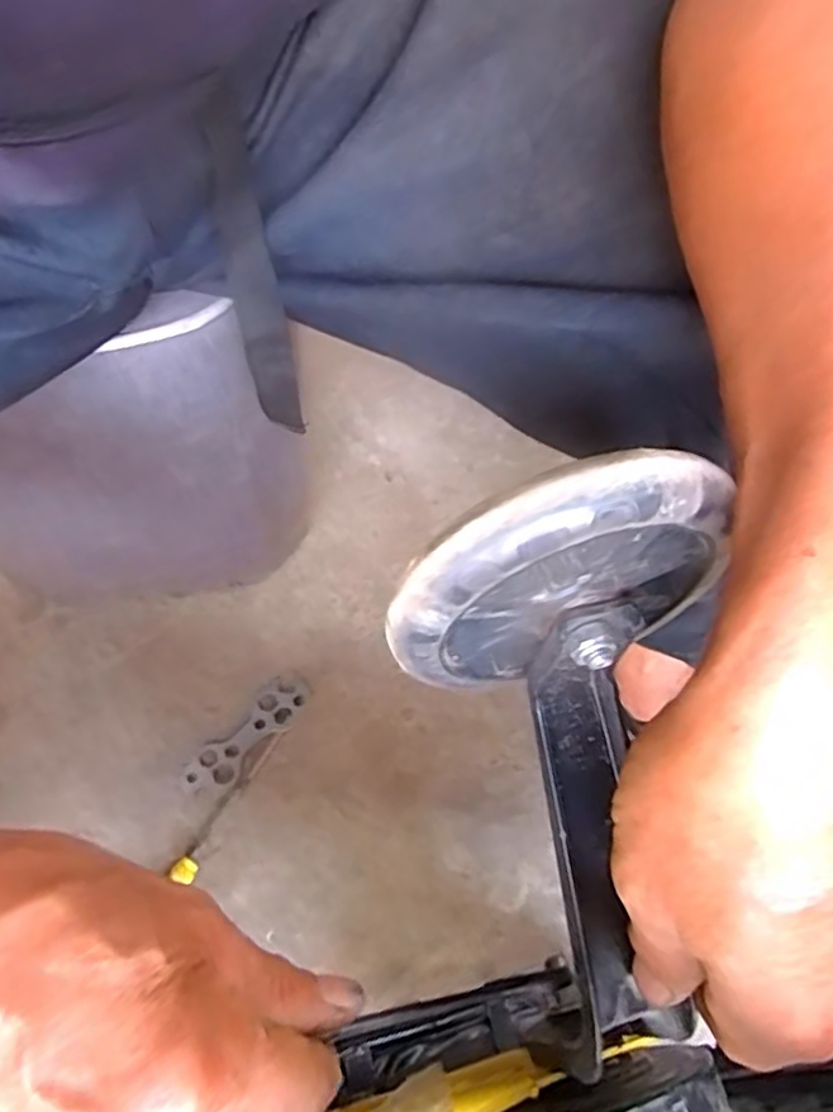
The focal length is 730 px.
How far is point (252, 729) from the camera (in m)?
0.616
